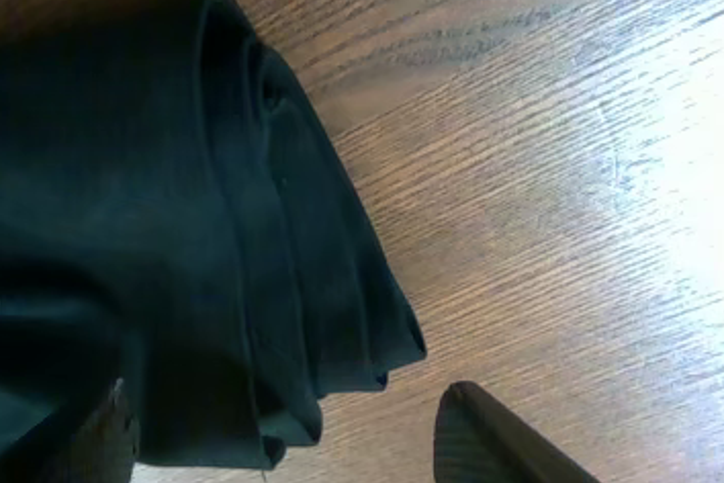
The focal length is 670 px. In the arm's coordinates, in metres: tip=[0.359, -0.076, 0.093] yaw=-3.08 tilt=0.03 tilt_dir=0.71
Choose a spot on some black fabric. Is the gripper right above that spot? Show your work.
Black fabric: pixel (50, 215)
Where the gripper would land: (293, 159)
Gap right in the picture: about -0.064 m
Gap up in the picture: about -0.015 m
Picture right, in the arm's axes = (cos(yaw), sin(yaw)) = (cos(-3.08), sin(-3.08)) = (-0.998, -0.062)
Picture up, in the arm's axes = (-sin(yaw), cos(yaw)) = (0.062, -0.998)
Move = gap right * picture right + gap up * picture up = -0.064 * (-0.998, -0.062) + (-0.015) * (0.062, -0.998) = (0.063, 0.019) m
Goal = tip + move = (0.359, -0.076) + (0.063, 0.019) = (0.422, -0.057) m
Length of the move = sqrt(0.063^2 + 0.019^2) = 0.066 m
Lined up (within 0.02 m)? 0.066 >= 0.02, so no
